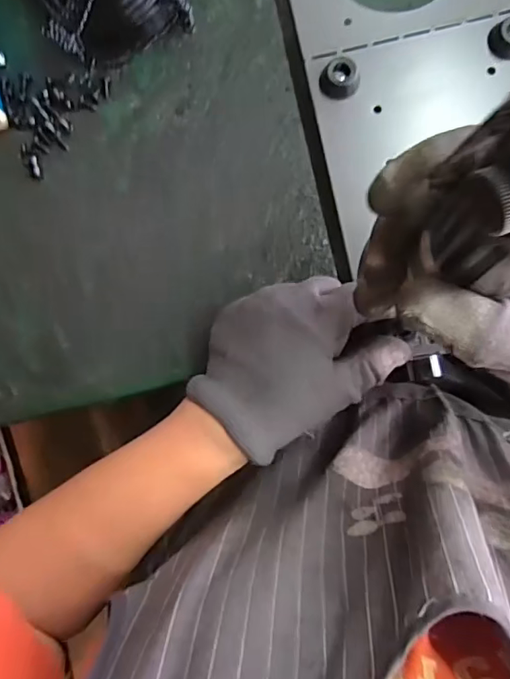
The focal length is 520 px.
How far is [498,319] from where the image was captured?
0.585 feet

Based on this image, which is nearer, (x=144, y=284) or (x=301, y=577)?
(x=301, y=577)

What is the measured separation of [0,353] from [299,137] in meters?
0.26

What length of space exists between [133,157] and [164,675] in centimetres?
30.1

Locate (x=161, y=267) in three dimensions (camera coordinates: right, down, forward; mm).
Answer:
(-64, -49, 353)

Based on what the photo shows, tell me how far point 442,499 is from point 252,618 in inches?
4.06

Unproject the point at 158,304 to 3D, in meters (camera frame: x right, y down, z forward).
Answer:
(-0.066, -0.025, 0.353)

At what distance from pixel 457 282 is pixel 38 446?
464 millimetres

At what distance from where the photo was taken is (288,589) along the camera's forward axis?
0.796ft

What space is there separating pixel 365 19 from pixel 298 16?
0.04 m

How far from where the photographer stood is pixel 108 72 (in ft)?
1.18

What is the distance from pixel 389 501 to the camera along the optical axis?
0.30m

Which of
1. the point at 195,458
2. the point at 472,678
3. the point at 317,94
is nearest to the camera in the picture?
the point at 472,678

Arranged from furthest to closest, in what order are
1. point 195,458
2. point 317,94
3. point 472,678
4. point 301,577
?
point 317,94 → point 195,458 → point 301,577 → point 472,678

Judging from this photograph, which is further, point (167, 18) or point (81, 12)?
point (167, 18)

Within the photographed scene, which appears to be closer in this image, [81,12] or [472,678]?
[472,678]

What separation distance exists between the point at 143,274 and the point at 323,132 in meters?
0.15

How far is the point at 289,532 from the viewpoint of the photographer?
0.28m

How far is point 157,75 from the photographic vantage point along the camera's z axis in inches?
14.24

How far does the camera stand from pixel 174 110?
14.10 inches

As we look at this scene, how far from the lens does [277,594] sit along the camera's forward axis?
23.9 centimetres

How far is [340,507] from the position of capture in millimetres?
300

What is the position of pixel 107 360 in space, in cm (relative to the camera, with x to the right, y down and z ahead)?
(-10.1, 1.4, 35.6)
